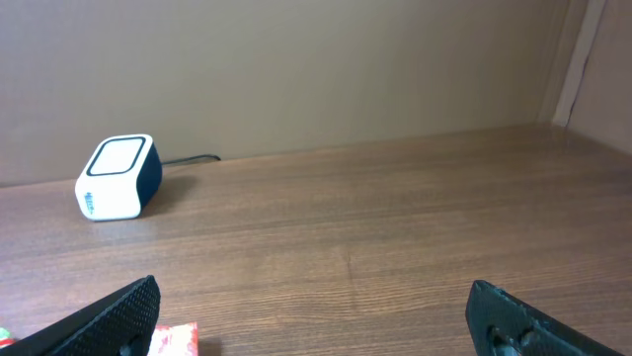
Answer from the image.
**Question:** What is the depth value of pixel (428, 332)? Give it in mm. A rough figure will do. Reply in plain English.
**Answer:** The depth is 266 mm.

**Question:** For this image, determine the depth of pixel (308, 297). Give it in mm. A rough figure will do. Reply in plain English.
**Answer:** About 309 mm from the camera.

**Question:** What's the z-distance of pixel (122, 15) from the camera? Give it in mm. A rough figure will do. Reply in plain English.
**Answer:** Its depth is about 493 mm.

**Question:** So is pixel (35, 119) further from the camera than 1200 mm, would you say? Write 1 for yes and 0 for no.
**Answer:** 0

